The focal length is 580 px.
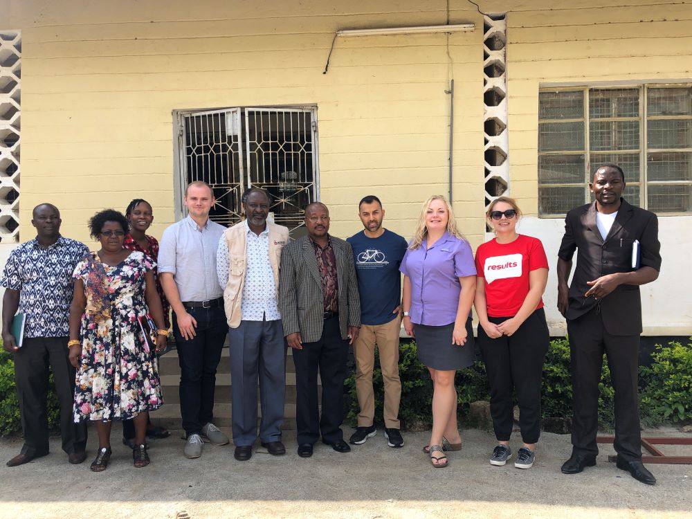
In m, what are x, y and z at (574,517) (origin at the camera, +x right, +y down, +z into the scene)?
(1.29, 1.46, 3.27)

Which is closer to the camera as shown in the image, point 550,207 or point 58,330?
point 58,330

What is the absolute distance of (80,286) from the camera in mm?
3979

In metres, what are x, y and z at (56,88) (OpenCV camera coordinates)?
(-2.97, -1.75, 5.95)

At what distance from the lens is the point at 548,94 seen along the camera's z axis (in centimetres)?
579

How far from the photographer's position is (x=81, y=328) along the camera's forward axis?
4.05m

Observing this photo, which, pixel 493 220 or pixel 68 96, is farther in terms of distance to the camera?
pixel 68 96

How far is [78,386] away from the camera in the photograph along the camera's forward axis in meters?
3.99

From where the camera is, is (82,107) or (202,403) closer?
(202,403)

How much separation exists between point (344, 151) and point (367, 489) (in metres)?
3.27

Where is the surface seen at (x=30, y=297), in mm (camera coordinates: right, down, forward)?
(-2254, 274, 4137)

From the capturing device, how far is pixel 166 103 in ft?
19.3

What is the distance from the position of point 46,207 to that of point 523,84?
14.2 ft

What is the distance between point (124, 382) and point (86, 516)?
35.0 inches

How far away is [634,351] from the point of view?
3.78 meters

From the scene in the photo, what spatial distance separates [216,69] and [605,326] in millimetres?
4325

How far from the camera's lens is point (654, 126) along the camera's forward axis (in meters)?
5.75

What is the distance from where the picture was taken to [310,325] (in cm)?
416

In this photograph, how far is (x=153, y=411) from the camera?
499 centimetres

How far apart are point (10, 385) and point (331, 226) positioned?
3143 mm

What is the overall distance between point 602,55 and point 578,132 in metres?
0.74
